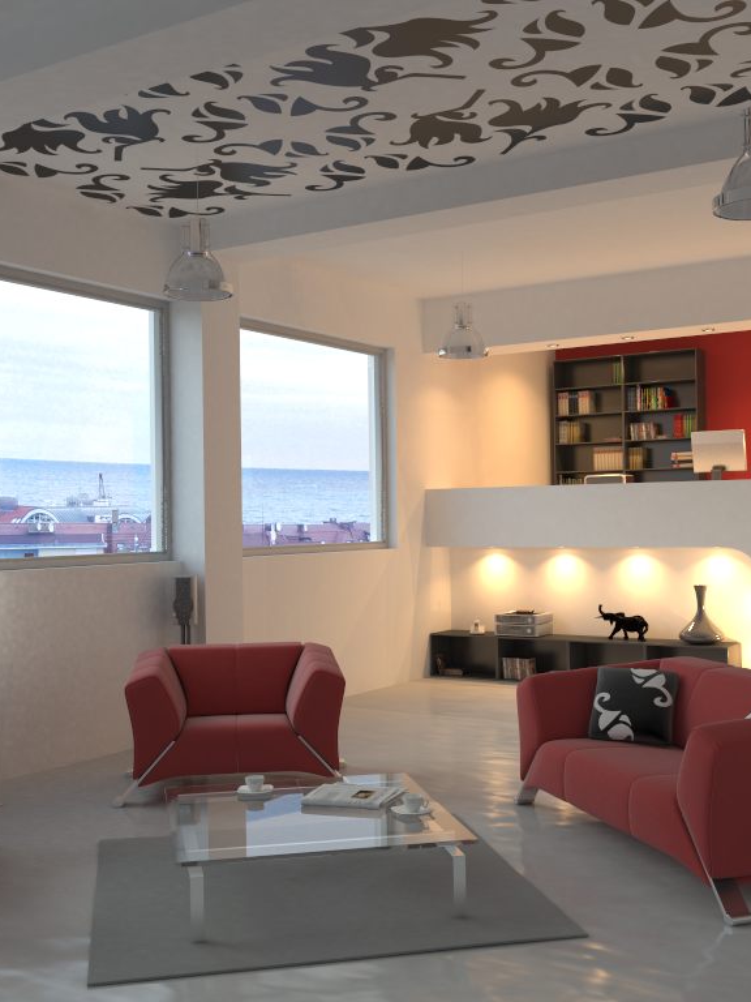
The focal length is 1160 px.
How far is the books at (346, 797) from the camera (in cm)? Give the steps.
Edges: (308, 793), (397, 799)
Actual span ≈ 37.4 cm
Span in the image = sqrt((397 - 308)^2 + (799 - 793)^2) = 89 px
Distance = focal length * actual span / span in the image = 1160 * 37.4 / 89 = 487.5 cm
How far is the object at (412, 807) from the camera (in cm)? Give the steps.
Edges: (391, 809), (433, 804)
Actual span ≈ 17.0 cm
Span in the image = sqrt((433 - 391)^2 + (809 - 804)^2) = 42 px
Distance = focal length * actual span / span in the image = 1160 * 17.0 / 42 = 469.5 cm
